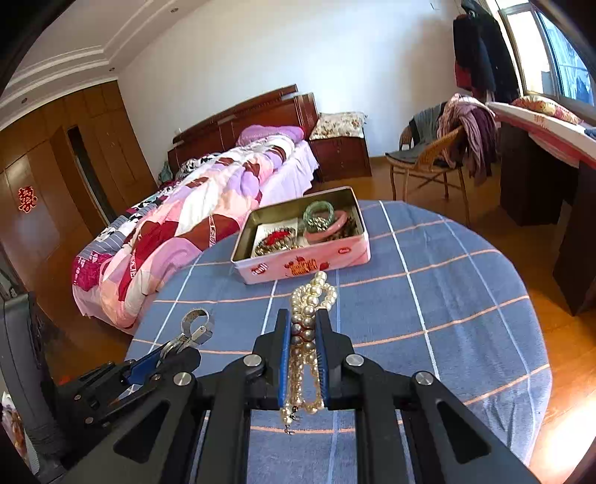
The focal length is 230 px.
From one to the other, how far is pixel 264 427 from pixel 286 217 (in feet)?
1.189

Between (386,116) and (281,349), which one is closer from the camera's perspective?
(281,349)

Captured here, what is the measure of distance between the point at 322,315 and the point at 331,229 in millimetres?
241

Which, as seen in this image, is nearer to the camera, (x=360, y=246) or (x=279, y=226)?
(x=360, y=246)

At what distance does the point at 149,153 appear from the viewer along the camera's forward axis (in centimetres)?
273.8

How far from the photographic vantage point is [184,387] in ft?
0.194

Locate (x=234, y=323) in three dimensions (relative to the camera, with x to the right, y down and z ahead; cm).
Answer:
(-8.9, 9.1, 29.0)

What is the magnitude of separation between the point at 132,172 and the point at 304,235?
11.706 feet

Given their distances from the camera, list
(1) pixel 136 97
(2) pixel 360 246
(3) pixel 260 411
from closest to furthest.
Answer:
(3) pixel 260 411 < (2) pixel 360 246 < (1) pixel 136 97

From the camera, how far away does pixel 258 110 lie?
2.025 meters

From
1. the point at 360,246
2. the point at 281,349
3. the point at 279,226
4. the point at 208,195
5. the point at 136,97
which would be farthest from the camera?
the point at 136,97

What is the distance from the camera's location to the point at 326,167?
208.9 centimetres

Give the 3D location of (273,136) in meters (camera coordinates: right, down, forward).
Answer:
(-0.228, -1.026, 1.771)

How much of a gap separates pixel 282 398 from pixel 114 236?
1471mm

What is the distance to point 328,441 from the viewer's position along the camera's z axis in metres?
0.145

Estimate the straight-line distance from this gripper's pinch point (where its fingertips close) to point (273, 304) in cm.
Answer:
17.7

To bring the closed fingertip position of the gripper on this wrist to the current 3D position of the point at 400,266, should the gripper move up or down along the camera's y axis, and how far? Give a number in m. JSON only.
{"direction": "up", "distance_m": 0.023}

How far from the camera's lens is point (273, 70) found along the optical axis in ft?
6.013

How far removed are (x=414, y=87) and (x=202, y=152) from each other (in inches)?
98.12

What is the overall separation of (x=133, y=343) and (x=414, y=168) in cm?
125.9

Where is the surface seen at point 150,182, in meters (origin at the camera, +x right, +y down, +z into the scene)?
(-2.393, -1.169, 2.950)

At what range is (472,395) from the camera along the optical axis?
0.124 m

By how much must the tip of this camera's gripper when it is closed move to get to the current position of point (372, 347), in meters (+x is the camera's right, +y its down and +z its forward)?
(0.071, 0.056, 0.081)

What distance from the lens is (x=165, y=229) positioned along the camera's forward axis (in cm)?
86.4

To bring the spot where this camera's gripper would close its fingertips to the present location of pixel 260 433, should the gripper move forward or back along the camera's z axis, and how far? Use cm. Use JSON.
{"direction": "forward", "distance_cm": 3.4}

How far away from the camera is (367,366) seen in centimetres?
7.5

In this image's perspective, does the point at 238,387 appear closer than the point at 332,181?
Yes
